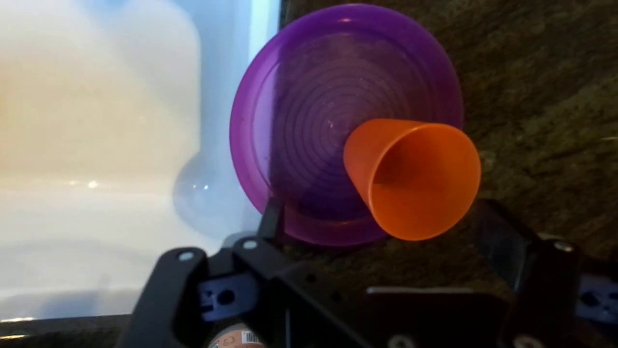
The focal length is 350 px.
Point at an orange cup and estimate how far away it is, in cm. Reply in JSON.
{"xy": [411, 158], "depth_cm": 28.1}
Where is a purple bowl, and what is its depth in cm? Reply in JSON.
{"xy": [353, 68], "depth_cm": 27.9}
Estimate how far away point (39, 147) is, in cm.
44.6
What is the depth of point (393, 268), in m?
0.349
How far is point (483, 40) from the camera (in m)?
0.298
